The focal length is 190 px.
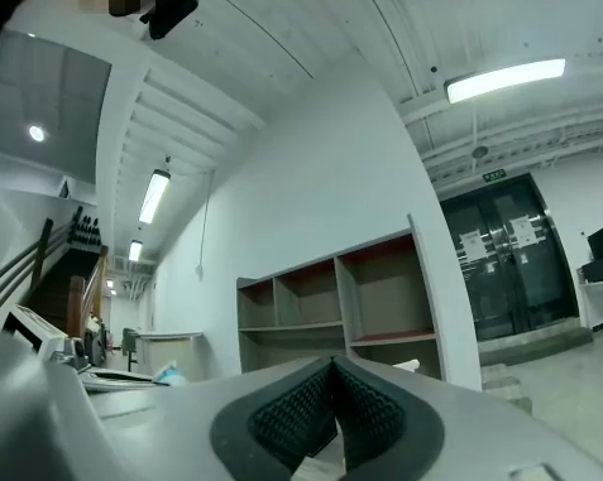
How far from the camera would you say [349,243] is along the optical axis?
2.373ft

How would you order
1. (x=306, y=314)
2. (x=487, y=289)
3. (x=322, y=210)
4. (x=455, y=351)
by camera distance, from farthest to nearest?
(x=487, y=289) → (x=322, y=210) → (x=306, y=314) → (x=455, y=351)

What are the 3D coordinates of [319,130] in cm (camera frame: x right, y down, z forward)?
(8.6, -64.5, 106.3)

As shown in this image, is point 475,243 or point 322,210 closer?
point 322,210

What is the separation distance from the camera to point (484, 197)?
7.226 ft

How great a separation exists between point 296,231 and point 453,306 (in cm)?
73.4

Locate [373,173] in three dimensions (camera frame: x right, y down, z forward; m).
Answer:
(0.285, -0.281, 0.735)

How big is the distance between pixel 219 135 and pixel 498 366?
132.81 inches

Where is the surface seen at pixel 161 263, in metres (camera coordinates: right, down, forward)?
(-2.805, 0.372, 3.486)

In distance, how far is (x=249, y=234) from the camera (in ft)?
4.124

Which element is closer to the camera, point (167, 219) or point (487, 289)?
point (487, 289)

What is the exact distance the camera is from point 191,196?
2693 millimetres

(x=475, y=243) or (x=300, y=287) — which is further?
(x=475, y=243)

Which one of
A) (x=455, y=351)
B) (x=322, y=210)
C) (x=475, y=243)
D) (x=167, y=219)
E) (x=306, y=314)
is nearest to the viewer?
(x=455, y=351)

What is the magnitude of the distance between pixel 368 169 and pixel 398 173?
0.452 ft

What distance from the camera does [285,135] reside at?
1.306 m

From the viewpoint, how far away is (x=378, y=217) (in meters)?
0.666

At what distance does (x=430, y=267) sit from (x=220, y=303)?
4.458 ft

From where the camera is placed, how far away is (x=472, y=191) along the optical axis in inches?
93.17

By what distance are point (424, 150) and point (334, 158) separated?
1.819 m

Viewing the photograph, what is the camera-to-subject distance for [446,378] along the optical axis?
0.286 m

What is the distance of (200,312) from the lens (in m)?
1.590

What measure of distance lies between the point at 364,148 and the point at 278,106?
1.204 meters
